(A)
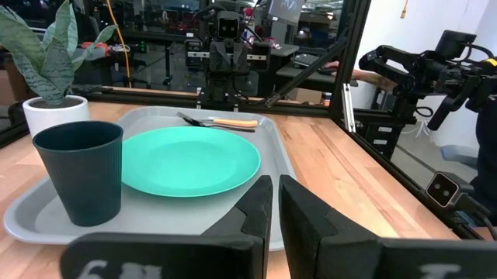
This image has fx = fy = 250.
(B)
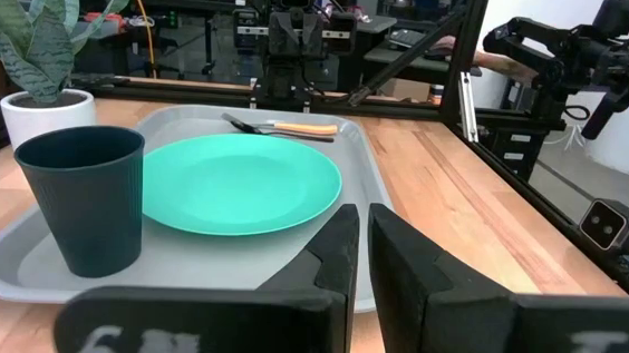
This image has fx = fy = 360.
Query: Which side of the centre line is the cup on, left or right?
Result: Left.
